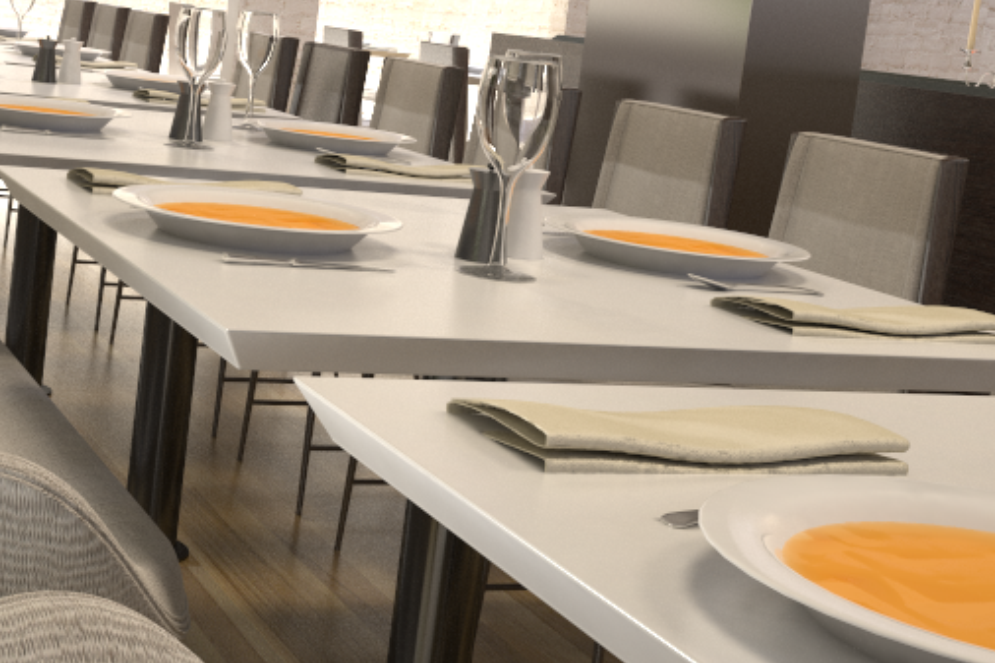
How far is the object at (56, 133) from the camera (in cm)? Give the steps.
Edges: (2, 130), (101, 134)
Physical span ≈ 16.0 cm
Apparent span = √((101 − 2)² + (134 − 130)²) = 99 px
Focal length ≈ 1740 px
Depth = focal length × physical span ÷ apparent span = 1740 × 16.0 ÷ 99 = 281.2 cm
